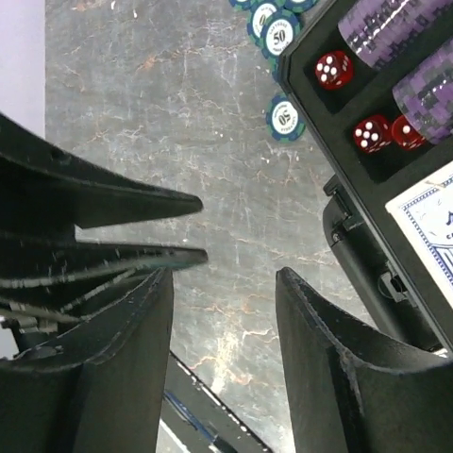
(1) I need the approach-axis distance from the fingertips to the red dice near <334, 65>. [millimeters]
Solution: 156 mm
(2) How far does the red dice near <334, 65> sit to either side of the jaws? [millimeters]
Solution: right: 67 mm
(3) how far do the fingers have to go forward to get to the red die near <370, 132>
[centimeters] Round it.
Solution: 12 cm
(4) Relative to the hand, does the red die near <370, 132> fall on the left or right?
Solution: right
